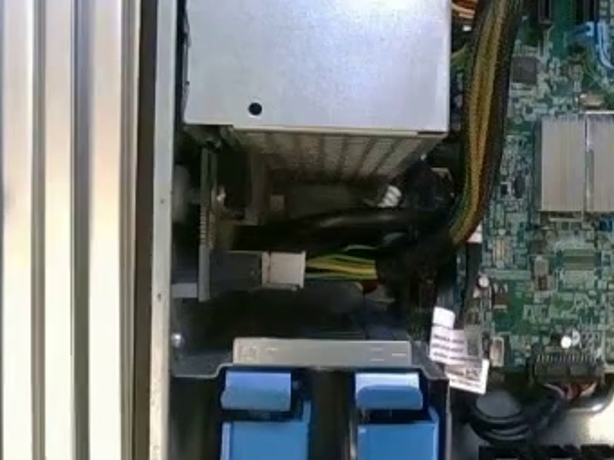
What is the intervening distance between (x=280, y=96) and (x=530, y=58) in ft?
0.592

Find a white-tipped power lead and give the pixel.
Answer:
(273, 269)

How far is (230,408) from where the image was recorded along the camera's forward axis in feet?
0.577

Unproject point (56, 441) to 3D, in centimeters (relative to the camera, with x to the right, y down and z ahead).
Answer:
(-11.5, 9.8, 33.7)

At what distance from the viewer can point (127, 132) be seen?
0.338m

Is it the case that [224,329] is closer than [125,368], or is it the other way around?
[224,329]

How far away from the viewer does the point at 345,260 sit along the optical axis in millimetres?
240

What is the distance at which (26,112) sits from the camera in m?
0.338

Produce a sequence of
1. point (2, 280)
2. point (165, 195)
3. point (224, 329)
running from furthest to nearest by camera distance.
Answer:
1. point (2, 280)
2. point (224, 329)
3. point (165, 195)

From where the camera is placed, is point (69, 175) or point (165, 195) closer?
point (165, 195)

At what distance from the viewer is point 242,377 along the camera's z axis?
6.92 inches

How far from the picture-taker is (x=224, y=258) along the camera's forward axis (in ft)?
0.634

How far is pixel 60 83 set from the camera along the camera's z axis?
1.110 ft

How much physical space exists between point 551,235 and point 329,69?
7.02 inches

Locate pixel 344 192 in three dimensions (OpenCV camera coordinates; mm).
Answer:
(17, -16, 308)

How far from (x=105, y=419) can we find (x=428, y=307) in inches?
6.66

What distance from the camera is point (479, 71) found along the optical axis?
0.752 ft

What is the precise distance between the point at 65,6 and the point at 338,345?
240mm
